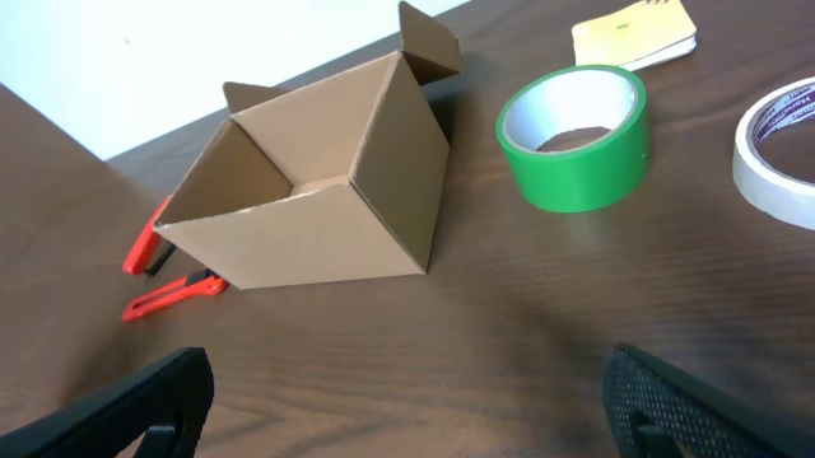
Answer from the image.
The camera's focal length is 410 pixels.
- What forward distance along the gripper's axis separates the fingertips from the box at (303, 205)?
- 15.9 cm.
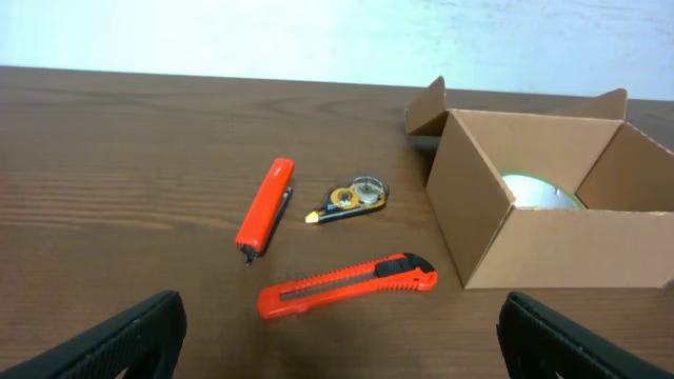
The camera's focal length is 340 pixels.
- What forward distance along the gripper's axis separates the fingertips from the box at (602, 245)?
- 14.0 cm.
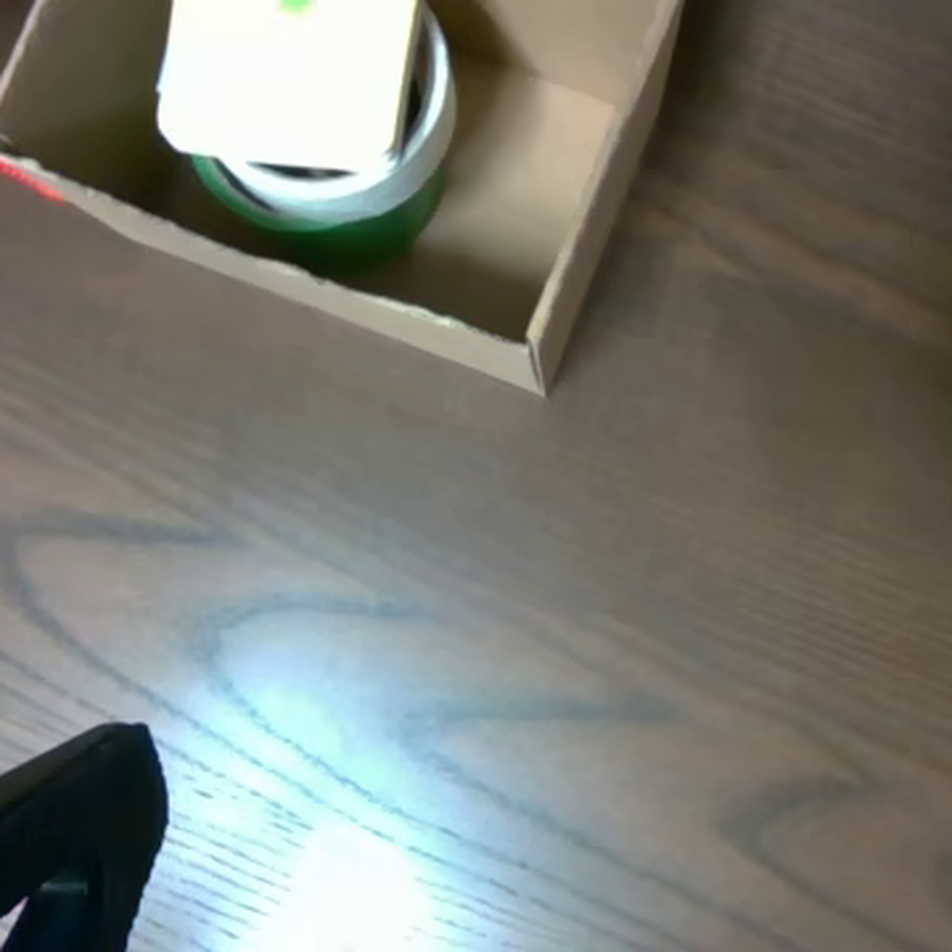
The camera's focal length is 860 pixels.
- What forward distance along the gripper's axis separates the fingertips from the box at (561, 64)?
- 31.6 cm.
